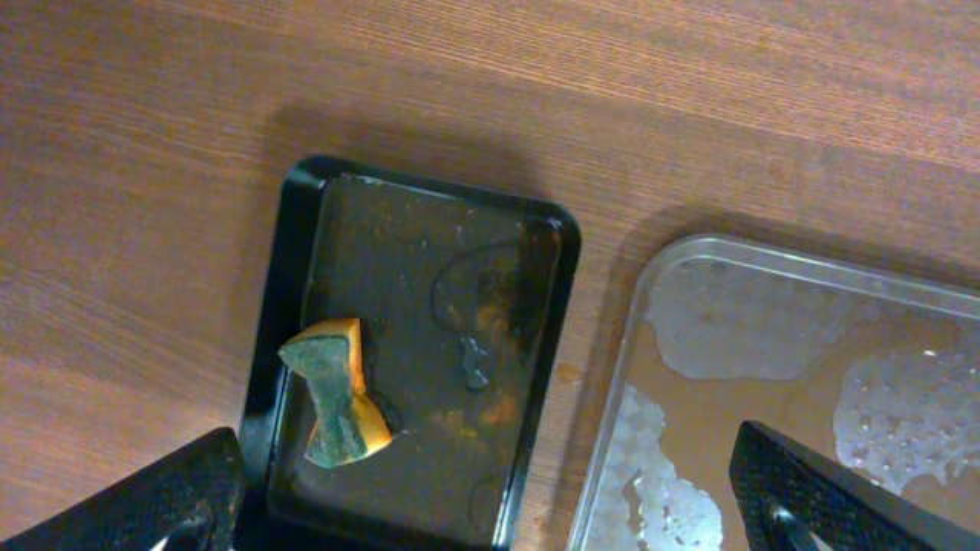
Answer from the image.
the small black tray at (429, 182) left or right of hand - left
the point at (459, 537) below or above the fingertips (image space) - below
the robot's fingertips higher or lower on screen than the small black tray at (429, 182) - lower
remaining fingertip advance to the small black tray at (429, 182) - 0.246 m
